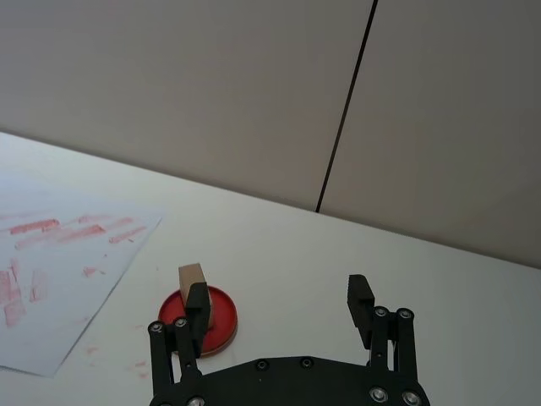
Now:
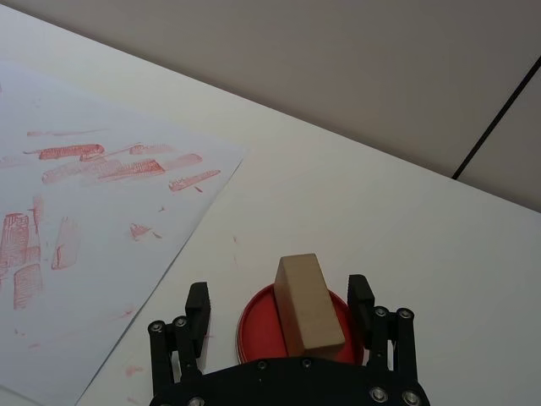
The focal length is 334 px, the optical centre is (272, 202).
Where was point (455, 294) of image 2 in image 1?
[308, 282]
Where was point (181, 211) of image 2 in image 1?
[119, 255]
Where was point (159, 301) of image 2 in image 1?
[107, 311]
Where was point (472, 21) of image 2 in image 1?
[296, 114]
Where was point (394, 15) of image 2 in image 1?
[251, 114]
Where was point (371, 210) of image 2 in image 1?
[253, 238]
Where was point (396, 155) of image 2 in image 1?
[276, 200]
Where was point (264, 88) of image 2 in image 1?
[176, 166]
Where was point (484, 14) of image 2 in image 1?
[302, 110]
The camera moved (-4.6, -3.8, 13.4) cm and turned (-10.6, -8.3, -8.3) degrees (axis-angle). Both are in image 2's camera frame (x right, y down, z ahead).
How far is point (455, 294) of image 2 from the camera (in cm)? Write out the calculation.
Match in image 1: (308, 282)
Lens distortion: small
With the camera's turn undone = (308, 282) rotated by (10.6, 8.3, 8.3) degrees = (349, 228)
Shift in x = 349 - 455 = -106 px
Pixels from centre = 349 - 272 = 77 px
Depth = (focal length * move right - pixels from centre * move ahead) / shift = (334 * (-4.6) - 77 * 13.4) / (-106) = (-1536.4 - 1031.8) / (-106) = -2568.2 / (-106) = 24.2 cm
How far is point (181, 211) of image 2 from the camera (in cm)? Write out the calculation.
Match in image 1: (119, 255)
Lens distortion: small
With the camera's turn undone = (119, 255) rotated by (10.6, 8.3, 8.3) degrees = (174, 174)
Shift in y = 174 - 211 = -37 px
Pixels from centre = 174 - 202 = -28 px
Depth = (focal length * move down - pixels from centre * move ahead) / shift = (334 * (-3.8) - (-28) * 13.4) / (-37) = (-1269.2 - (-375.2)) / (-37) = -894 / (-37) = 24.2 cm
